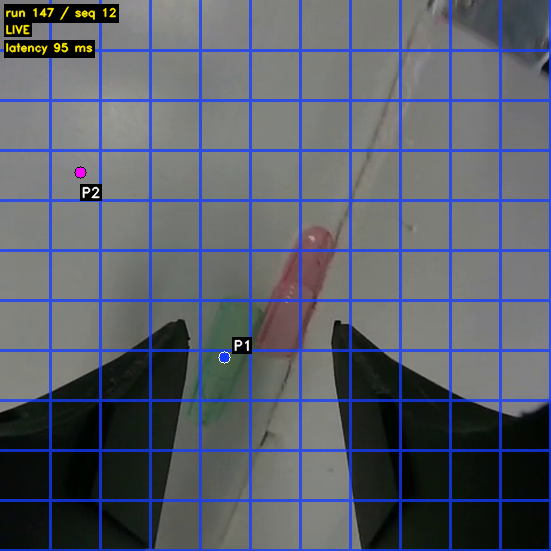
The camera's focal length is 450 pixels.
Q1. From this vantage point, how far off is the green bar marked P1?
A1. Approximately 27.6 centimetres

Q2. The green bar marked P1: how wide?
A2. Approximately 2.6 centimetres

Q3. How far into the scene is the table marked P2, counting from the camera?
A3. Approximately 23.5 centimetres

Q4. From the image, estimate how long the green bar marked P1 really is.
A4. Approximately 8.7 centimetres

